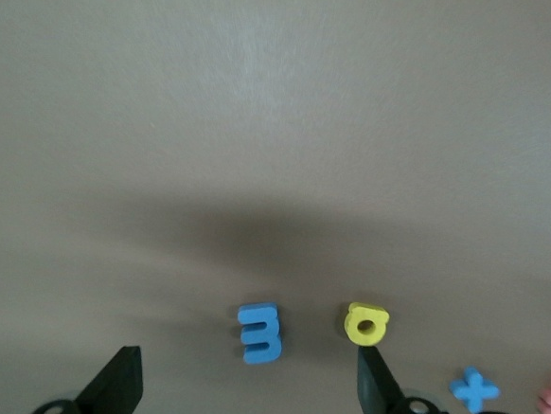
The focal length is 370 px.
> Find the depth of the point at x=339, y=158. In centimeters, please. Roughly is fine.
21 centimeters
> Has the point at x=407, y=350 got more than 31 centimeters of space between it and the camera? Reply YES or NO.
NO
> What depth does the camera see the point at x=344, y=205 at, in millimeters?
217 millimeters
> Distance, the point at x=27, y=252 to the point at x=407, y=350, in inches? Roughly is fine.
9 inches
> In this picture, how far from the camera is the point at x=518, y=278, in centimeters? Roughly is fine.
23 centimeters
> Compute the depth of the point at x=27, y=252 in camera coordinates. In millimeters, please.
211 millimeters
